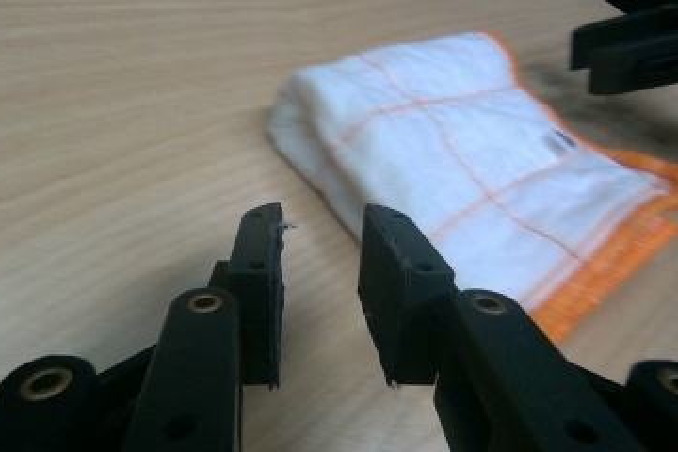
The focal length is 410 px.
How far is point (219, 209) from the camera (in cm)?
14.1
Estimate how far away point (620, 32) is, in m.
0.230
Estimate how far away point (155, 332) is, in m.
0.112
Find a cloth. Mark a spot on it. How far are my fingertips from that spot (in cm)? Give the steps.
Where the fingertips would meet: pixel (321, 233), depth ≈ 11.2 cm
Cloth: pixel (468, 149), depth ≈ 15.5 cm
Ahead = object depth - fingertip depth = 15.5 - 11.2 = 4.3 cm
Right of the fingertips ≈ 6.0 cm
Down from the fingertips ≈ -3.1 cm
Distance = √(ahead² + right² + down²) = √(4.3² + 6.0² + (-3.1)²) = 8.0 cm
